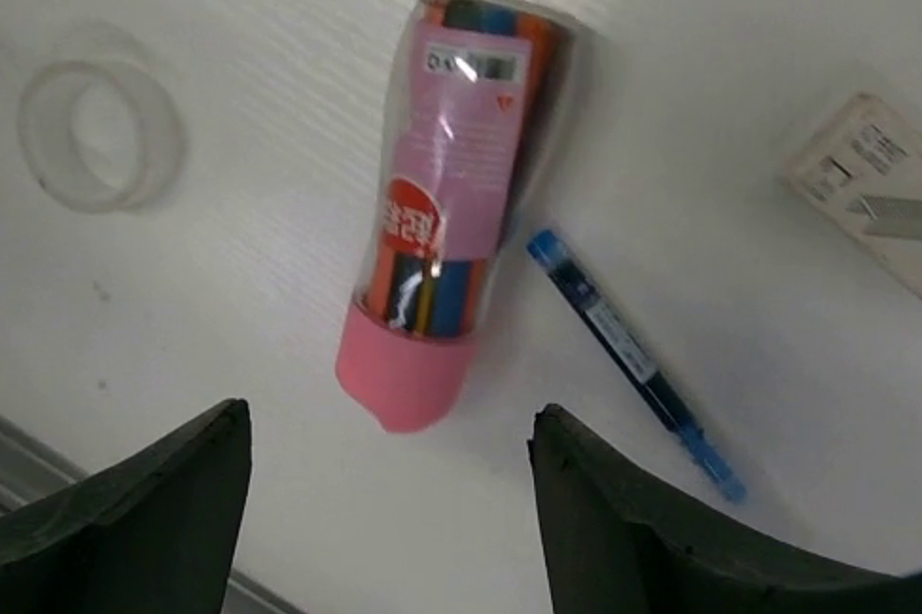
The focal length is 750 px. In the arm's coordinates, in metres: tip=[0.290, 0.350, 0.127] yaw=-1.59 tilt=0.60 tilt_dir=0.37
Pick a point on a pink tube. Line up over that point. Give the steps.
Pink tube: at (449, 198)
Where the gripper would land: (465, 313)
Error right in the image ≈ -0.003 m
Error up in the image ≈ 0.035 m
Image right, in the arm's axes = (cos(yaw), sin(yaw)) = (cos(-1.59), sin(-1.59)) = (-0.019, -1.000)
Image up, in the arm's axes = (-sin(yaw), cos(yaw)) = (1.000, -0.019)
Move = error right × image right + error up × image up = -0.003 × (-0.019, -1.000) + 0.035 × (1.000, -0.019) = (0.035, 0.002) m
Goal = tip + move = (0.290, 0.350) + (0.035, 0.002) = (0.325, 0.352) m
Distance to move = √(0.035² + 0.002²) = 0.035 m
Lined up before moving (within 0.02 m)? 0.035 ≥ 0.02, so no
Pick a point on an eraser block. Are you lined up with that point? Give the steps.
Eraser block: at (900, 216)
Where the gripper would land: (465, 313)
Error right in the image ≈ 0.119 m
Error up in the image ≈ 0.028 m
Image right, in the arm's axes = (cos(yaw), sin(yaw)) = (cos(-1.59), sin(-1.59)) = (-0.019, -1.000)
Image up, in the arm's axes = (-sin(yaw), cos(yaw)) = (1.000, -0.019)
Move = error right × image right + error up × image up = 0.119 × (-0.019, -1.000) + 0.028 × (1.000, -0.019) = (0.026, -0.120) m
Goal = tip + move = (0.290, 0.350) + (0.026, -0.120) = (0.316, 0.230) m
Distance to move = √(0.026² + (-0.120)²) = 0.123 m
Lined up (within 0.02 m)? 0.123 ≥ 0.02, so no
